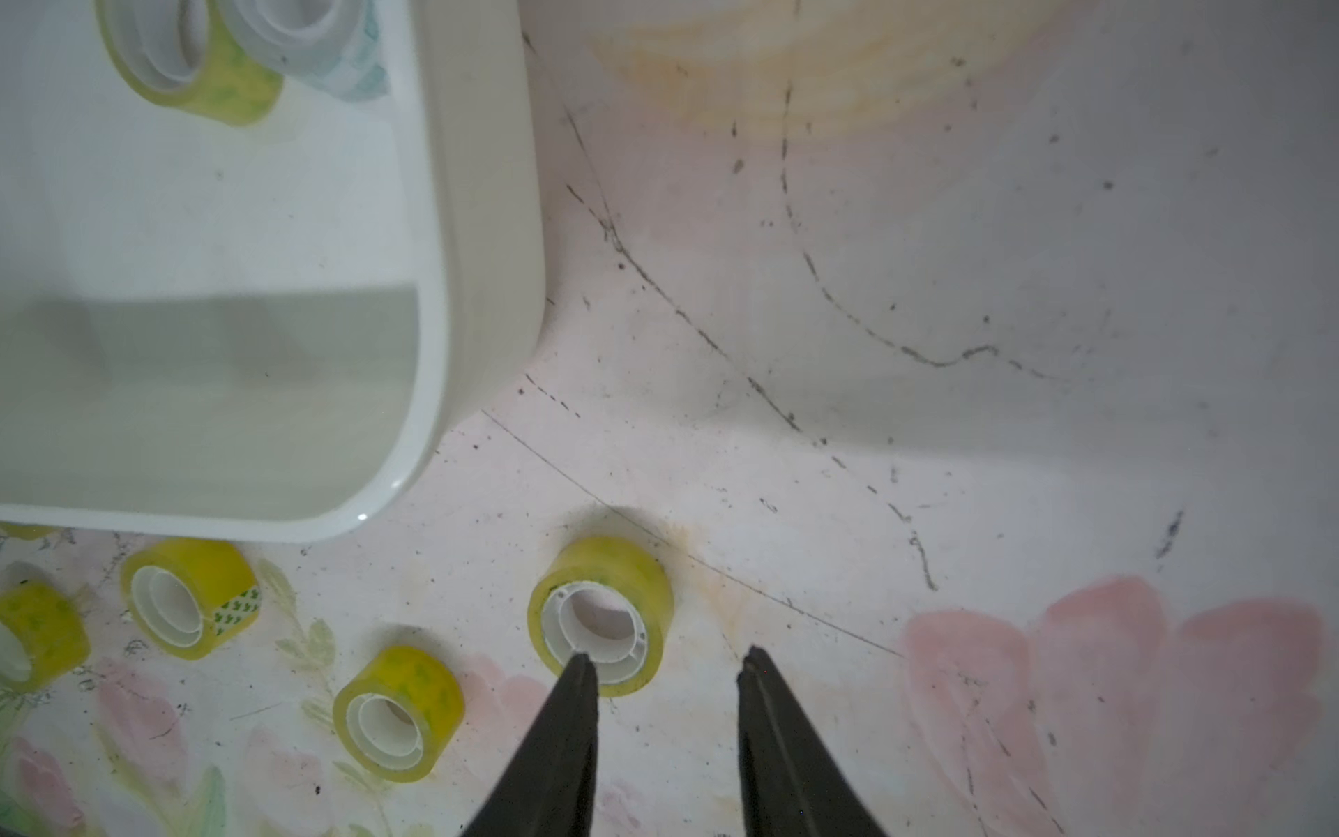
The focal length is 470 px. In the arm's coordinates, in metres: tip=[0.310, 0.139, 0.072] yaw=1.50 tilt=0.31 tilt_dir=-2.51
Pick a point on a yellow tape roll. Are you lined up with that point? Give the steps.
Yellow tape roll: pixel (611, 585)
Going straight down, the gripper lands at: (702, 535)
Error right in the image ≈ -0.026 m
Error up in the image ≈ -0.011 m
Image right, in the arm's axes = (cos(yaw), sin(yaw)) = (cos(1.50), sin(1.50)) = (0.071, 0.997)
Image up, in the arm's axes = (-sin(yaw), cos(yaw)) = (-0.997, 0.071)
Move = error right × image right + error up × image up = -0.026 × (0.071, 0.997) + (-0.011) × (-0.997, 0.071) = (0.009, -0.027) m
Target = tip + move = (0.310, 0.139) + (0.009, -0.027) = (0.319, 0.112) m
Length of the move = √(0.009² + (-0.027)²) = 0.028 m
Lined up (within 0.02 m)? 0.028 ≥ 0.02, so no
